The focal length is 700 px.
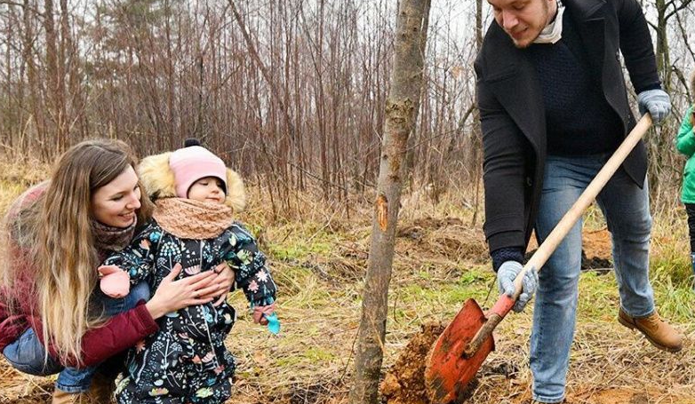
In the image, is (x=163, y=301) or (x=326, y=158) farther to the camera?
(x=326, y=158)

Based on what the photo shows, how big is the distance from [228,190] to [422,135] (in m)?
5.37

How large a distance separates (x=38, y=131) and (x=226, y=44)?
9.52 feet

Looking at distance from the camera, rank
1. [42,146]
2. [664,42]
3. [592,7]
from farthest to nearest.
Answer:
1. [42,146]
2. [664,42]
3. [592,7]

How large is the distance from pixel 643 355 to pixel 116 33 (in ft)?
20.7

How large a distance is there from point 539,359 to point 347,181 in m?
4.69

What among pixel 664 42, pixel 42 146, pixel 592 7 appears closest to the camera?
pixel 592 7

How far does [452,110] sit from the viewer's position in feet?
25.9

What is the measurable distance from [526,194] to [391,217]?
0.62 metres

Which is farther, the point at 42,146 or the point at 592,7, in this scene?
the point at 42,146

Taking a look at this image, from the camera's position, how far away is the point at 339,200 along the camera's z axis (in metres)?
6.89

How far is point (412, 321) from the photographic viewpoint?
4.03 m

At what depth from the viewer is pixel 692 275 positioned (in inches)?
195

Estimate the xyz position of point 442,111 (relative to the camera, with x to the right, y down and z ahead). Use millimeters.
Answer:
(1066, -1019, 7867)

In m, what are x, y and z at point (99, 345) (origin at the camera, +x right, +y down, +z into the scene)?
(-0.90, 0.52, 2.59)

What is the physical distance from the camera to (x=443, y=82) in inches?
305

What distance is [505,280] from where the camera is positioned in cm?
211

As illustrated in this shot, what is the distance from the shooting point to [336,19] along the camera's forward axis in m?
7.20

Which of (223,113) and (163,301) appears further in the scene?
(223,113)

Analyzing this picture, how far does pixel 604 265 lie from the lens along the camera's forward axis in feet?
18.3

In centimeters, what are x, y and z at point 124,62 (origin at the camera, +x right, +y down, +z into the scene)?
(-236, -148, 761)

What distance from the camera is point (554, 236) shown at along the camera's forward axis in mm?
2251

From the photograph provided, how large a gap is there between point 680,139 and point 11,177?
7000mm
